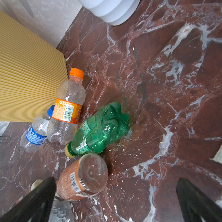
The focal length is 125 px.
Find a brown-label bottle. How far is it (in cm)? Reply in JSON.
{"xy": [83, 176], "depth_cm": 18.2}
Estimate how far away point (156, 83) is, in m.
0.201
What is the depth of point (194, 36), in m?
0.178
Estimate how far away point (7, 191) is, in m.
0.521
